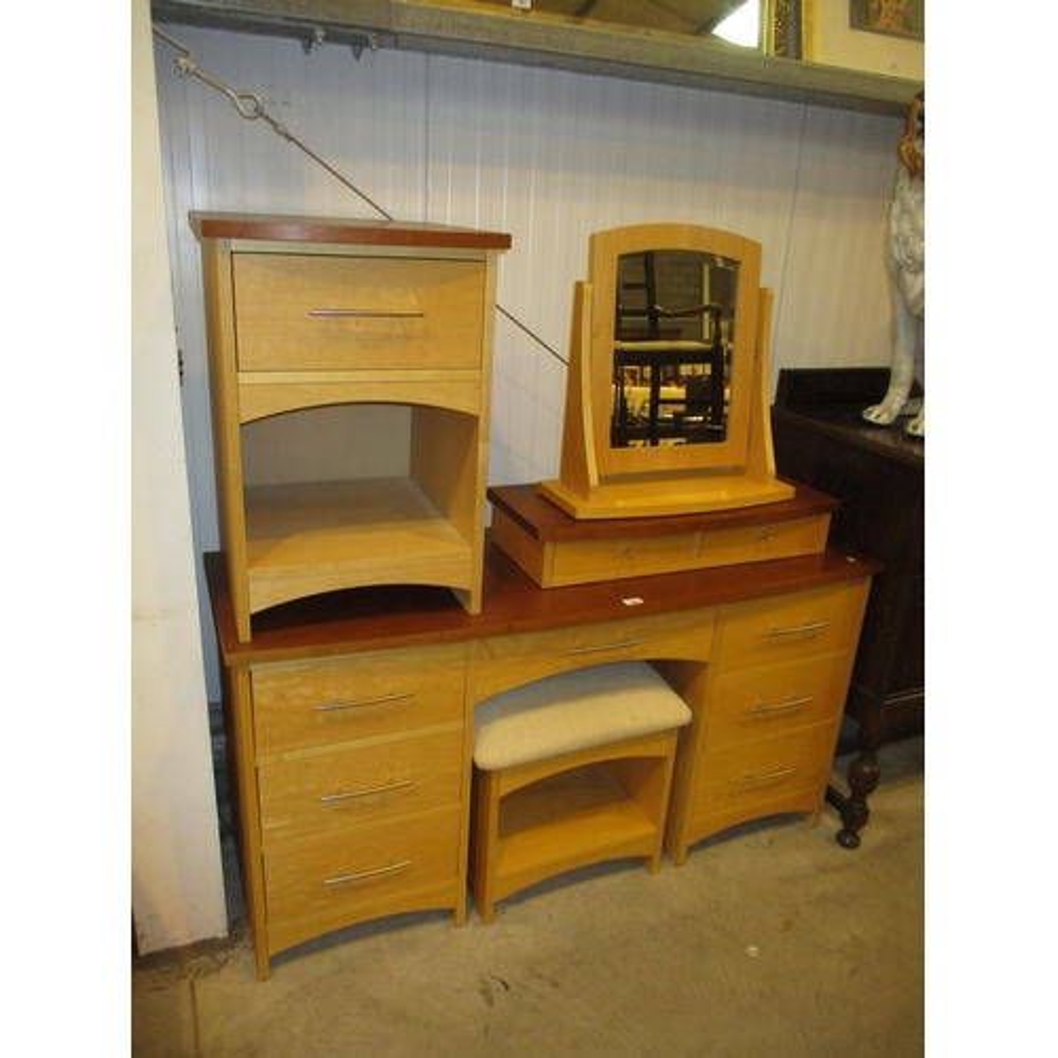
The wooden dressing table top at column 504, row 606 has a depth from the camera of 2.17 m.
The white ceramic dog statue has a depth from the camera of 2.43 m.
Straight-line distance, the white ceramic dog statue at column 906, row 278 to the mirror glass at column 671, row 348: 0.55 m.
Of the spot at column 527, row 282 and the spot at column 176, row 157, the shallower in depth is the spot at column 176, row 157.
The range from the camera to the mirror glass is 2.34 m.
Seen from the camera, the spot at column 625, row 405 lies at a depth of 2.33 m.
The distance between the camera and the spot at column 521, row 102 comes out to 2.35 m.
